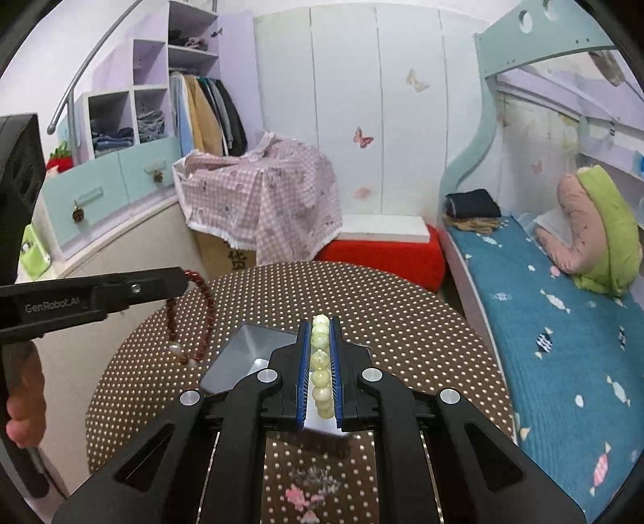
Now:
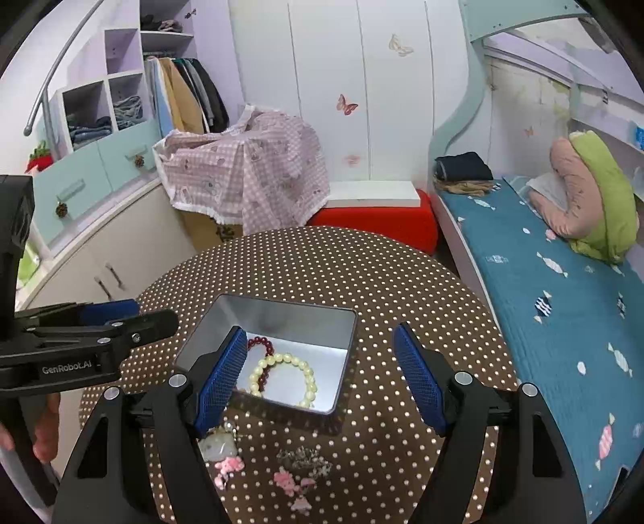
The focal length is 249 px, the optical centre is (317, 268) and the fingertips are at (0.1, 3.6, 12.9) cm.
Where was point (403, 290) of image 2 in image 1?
[411, 328]
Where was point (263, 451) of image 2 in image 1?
[276, 469]
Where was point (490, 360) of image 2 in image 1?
[488, 395]
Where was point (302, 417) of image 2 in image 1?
[314, 440]
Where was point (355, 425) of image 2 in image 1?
[363, 449]
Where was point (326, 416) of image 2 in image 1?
[337, 439]
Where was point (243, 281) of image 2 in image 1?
[253, 312]
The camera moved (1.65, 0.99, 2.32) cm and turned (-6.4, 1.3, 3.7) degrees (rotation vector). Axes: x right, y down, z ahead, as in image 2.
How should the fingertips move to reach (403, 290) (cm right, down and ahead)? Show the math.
Match in image 1: (411, 328)
Lens distortion: small
With the camera's turn undone = (411, 328) rotated by (6.4, -1.3, -3.7) degrees = (406, 293)
Shift in x = 406 - 403 = 3 px, too small to triangulate
Estimated depth ≈ 30.9 cm
Right of the camera ≈ 11.1 cm
Down from the camera ≈ 2.8 cm
From the fingertips = (right, down, depth) - fingertips = (11.1, 2.8, 30.9) - (0.1, 3.6, 12.9) = (11.0, -0.8, 18.0) cm
Would closing now pinch that exact spot? no
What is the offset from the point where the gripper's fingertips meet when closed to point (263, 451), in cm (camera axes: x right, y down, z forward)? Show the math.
Match in image 1: (276, 469)
Lens distortion: too large to triangulate
Estimated depth ≈ 17.4 cm
Right of the camera ≈ -4.8 cm
Down from the camera ≈ 16.2 cm
From the fingertips = (right, down, depth) - fingertips = (-4.8, 16.2, 17.4) - (0.1, 3.6, 12.9) = (-4.9, 12.6, 4.5) cm
Would closing now pinch that exact spot? no
